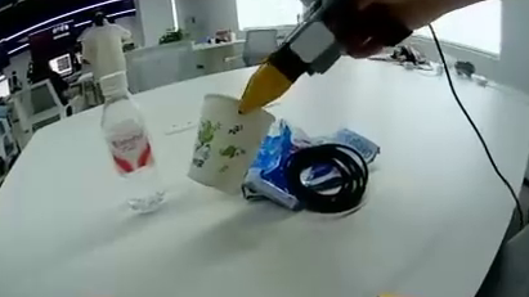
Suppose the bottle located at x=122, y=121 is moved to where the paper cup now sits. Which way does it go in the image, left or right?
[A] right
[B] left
[A]
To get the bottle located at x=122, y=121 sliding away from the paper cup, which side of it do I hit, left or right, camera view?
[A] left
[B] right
[B]
